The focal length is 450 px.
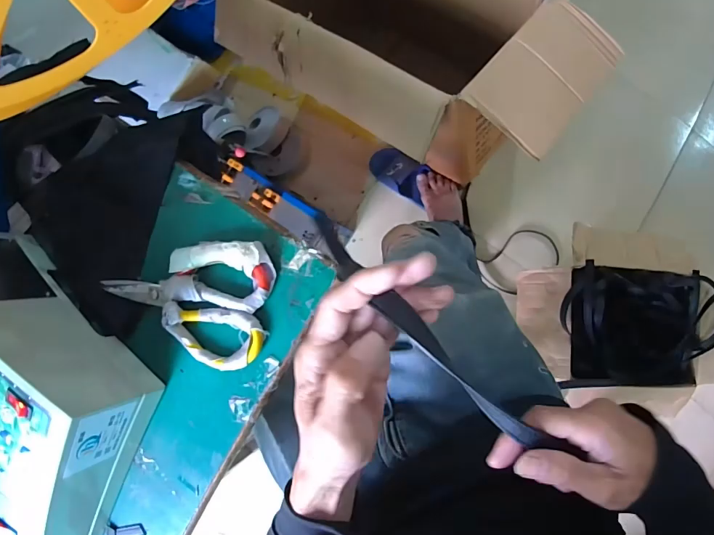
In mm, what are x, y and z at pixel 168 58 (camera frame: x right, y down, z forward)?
(-495, -560, 1006)

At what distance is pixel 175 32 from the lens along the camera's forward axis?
0.981 meters

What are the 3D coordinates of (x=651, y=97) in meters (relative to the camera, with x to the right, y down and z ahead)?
(0.749, -0.477, 0.923)

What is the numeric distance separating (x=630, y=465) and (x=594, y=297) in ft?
1.784

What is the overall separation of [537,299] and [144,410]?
632 mm

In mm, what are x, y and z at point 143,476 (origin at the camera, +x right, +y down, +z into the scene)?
(-242, 221, 414)

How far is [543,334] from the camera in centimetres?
72.1

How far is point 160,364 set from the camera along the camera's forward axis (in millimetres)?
411

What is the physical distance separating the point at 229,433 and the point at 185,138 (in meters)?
0.300

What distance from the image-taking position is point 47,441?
282mm

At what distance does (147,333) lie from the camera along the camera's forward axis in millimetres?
419

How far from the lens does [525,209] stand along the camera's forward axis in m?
0.996

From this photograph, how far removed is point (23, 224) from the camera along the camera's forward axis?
1.486 ft

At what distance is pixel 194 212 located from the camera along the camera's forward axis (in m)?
0.404

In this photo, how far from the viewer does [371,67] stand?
570 mm

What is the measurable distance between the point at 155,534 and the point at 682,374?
92.2 cm

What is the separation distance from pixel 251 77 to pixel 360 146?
0.392 meters
